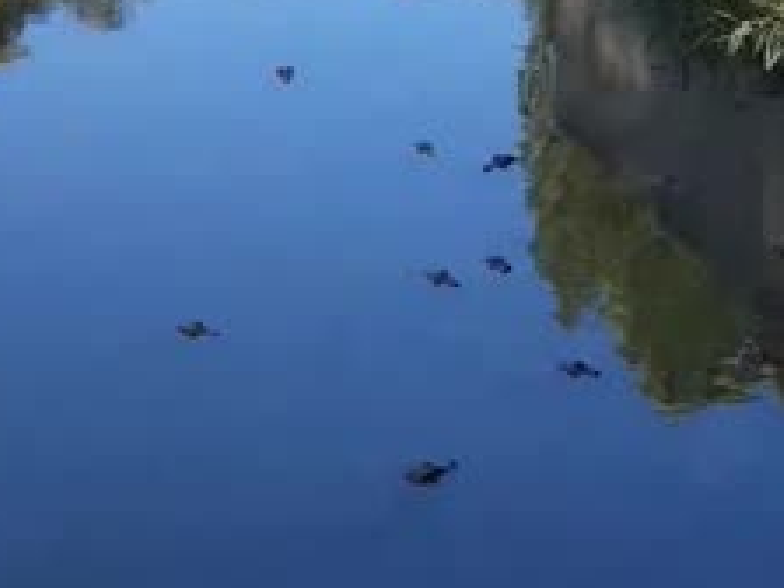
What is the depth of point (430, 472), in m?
5.328
